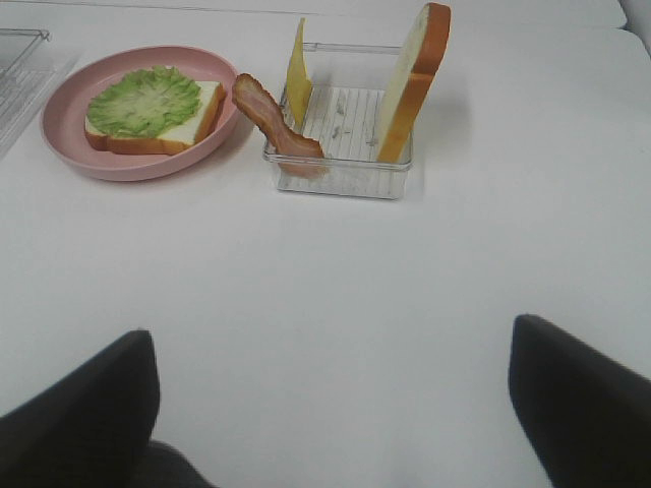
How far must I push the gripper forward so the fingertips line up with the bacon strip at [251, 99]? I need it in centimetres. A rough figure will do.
About 35 cm.

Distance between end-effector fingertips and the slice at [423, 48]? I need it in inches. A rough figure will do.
About 13 in.

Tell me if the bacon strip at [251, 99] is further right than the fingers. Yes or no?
No.

